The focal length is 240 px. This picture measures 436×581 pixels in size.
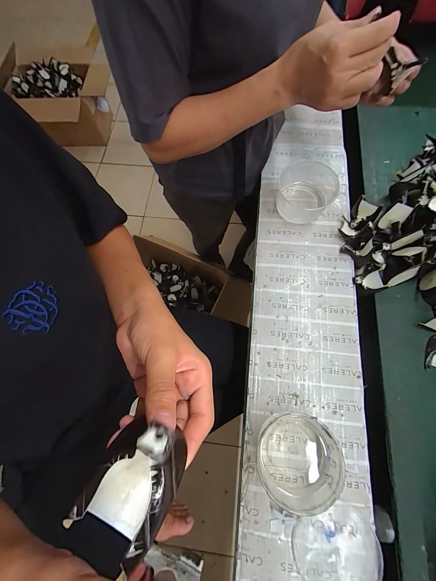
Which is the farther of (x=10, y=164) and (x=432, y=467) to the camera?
(x=432, y=467)

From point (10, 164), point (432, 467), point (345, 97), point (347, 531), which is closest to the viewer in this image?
point (10, 164)

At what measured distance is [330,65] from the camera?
0.903 feet

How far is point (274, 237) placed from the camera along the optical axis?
19.90 inches

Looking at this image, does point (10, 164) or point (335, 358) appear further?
point (335, 358)

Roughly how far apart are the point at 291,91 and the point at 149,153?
9.80 inches

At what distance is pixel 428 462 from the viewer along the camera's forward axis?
1.267ft

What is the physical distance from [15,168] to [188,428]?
0.784ft

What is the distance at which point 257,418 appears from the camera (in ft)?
1.312

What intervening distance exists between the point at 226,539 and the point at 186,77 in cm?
157.8

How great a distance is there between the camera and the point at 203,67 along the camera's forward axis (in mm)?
364

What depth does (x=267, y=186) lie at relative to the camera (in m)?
0.543

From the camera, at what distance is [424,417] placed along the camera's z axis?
41.1 centimetres

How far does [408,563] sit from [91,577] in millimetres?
442

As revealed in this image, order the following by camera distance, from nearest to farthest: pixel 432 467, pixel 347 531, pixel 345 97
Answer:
pixel 345 97
pixel 347 531
pixel 432 467

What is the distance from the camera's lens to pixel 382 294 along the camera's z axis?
471 millimetres

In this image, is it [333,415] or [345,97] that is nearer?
[345,97]

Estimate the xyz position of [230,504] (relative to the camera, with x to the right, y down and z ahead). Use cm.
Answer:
(5.5, 96.8, 106.3)

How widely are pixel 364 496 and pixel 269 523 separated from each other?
0.151 metres

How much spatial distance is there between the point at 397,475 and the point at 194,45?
2.395 feet

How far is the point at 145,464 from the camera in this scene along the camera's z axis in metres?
0.144

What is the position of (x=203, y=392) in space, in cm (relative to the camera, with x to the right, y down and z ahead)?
(-1.3, 8.6, 19.8)

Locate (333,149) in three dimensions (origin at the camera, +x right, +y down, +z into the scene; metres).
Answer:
(0.280, -0.344, 0.573)
